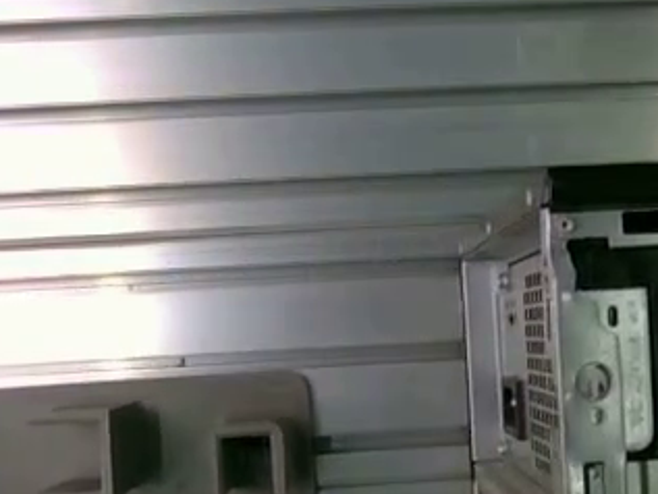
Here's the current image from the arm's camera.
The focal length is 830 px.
The camera is separated from point (127, 171) by thirty-nine centimetres.
In this image, the depth of point (605, 38) is roughly thirty-nine centimetres.
The camera is separated from point (214, 104) by thirty-nine centimetres.
The distance from point (459, 216) to point (59, 196) is nineteen centimetres.
Point (459, 216) lies at roughly thirty-eight centimetres from the camera.
